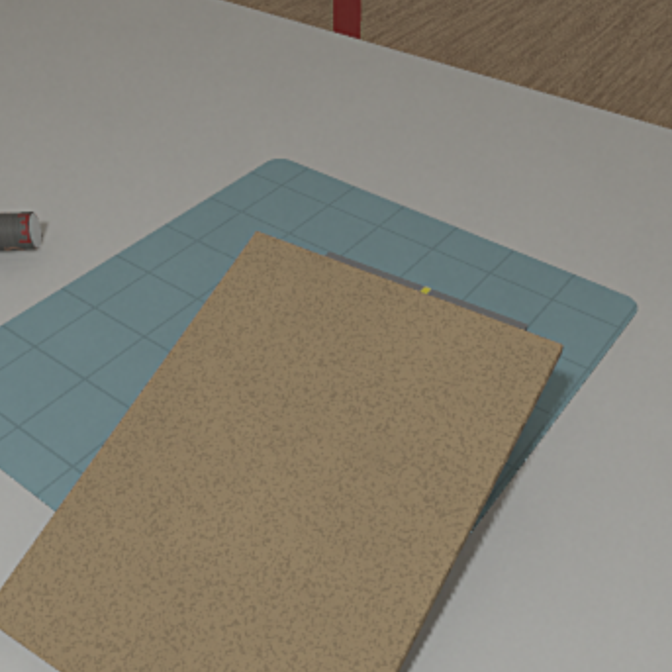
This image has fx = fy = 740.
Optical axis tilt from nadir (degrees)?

48 deg.

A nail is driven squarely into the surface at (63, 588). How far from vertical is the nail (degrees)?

19 deg.

